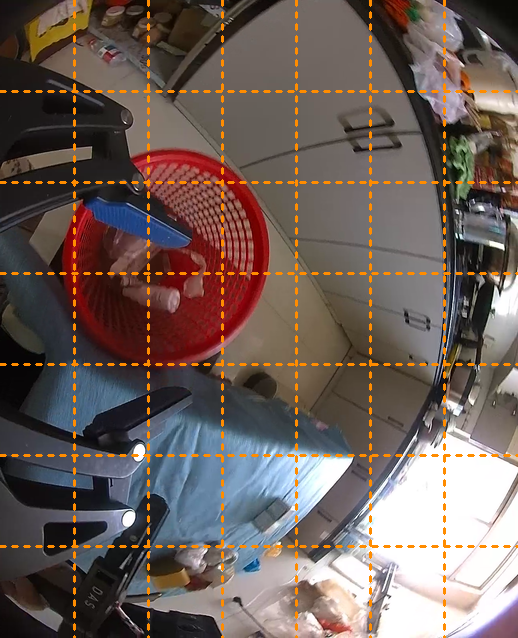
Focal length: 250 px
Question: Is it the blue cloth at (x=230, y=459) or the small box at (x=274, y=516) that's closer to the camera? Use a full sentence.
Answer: When the blue cloth at (x=230, y=459) and the small box at (x=274, y=516) are compared by distance to the camera, the closer is the blue cloth.

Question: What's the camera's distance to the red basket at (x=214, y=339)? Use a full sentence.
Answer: The red basket at (x=214, y=339) appears at a camera distance of 10.5 inches.

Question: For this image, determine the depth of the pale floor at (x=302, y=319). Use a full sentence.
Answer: Looking through the camera, the pale floor at (x=302, y=319) is about 53.2 inches away.

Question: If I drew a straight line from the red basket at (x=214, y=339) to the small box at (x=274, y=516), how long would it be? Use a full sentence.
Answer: The direct distance between the red basket at (x=214, y=339) and the small box at (x=274, y=516) works out to 13.7 inches.

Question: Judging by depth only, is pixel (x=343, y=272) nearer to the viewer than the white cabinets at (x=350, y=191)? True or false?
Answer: False

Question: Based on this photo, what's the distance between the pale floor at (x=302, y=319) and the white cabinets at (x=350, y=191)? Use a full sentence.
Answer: The straight-line distance between the pale floor at (x=302, y=319) and the white cabinets at (x=350, y=191) is 33.1 inches.

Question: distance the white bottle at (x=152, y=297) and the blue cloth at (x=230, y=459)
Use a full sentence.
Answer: The direct distance between the white bottle at (x=152, y=297) and the blue cloth at (x=230, y=459) works out to 8.8 inches.

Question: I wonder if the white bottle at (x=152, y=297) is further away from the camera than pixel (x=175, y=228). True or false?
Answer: True

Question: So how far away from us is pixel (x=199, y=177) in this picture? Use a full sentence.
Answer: The picture puts pixel (x=199, y=177) at a depth of 8.5 inches.

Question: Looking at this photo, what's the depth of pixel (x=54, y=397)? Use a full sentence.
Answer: Pixel (x=54, y=397) appears at a camera distance of 4.6 inches.

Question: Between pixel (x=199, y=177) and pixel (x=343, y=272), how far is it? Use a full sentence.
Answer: The segment joining pixel (x=343, y=272) and pixel (x=199, y=177) has a length of 35.8 inches.

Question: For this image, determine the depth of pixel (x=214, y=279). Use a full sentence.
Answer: Pixel (x=214, y=279) has a depth from the camera of 12.5 inches.

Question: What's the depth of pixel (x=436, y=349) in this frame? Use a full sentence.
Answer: The estimated depth of pixel (x=436, y=349) from the camera is 36.8 inches.

